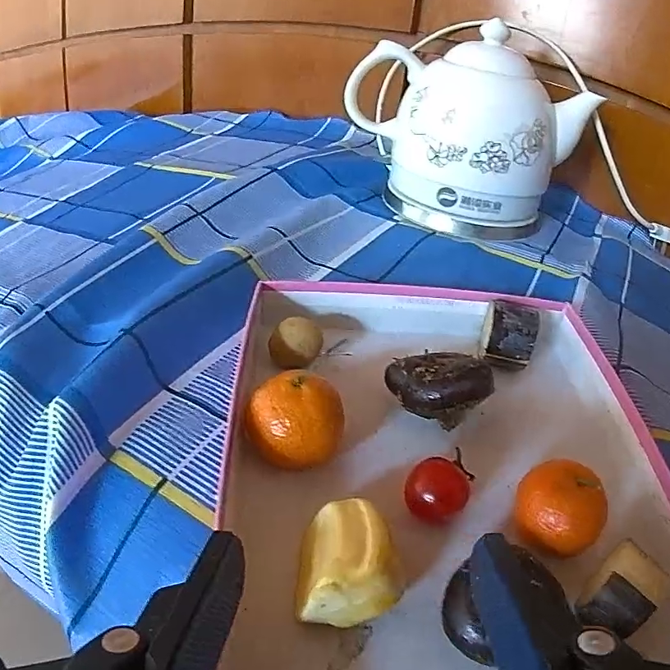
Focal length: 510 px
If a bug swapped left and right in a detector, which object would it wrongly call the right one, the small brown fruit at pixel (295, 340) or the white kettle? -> the small brown fruit
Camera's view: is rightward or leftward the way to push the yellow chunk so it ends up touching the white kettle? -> rightward
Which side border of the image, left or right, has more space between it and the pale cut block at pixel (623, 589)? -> left
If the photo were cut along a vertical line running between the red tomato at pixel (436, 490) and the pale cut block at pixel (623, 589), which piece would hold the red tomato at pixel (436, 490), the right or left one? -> left
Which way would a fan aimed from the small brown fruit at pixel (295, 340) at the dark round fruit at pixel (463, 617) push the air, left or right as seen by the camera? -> right
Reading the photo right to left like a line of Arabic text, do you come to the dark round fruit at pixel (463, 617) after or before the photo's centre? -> before
